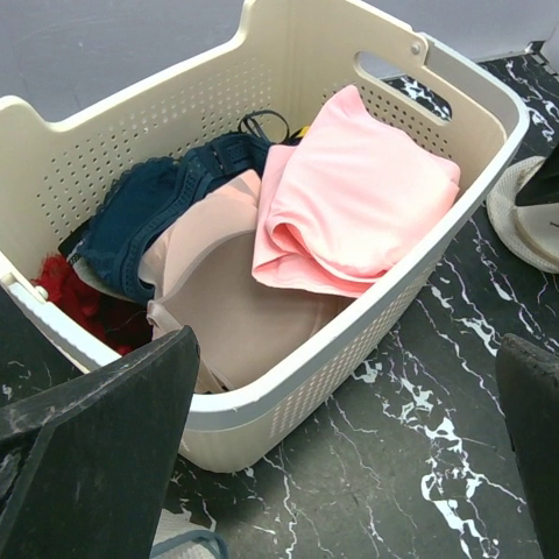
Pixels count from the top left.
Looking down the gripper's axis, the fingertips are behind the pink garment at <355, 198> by 22.4 cm.
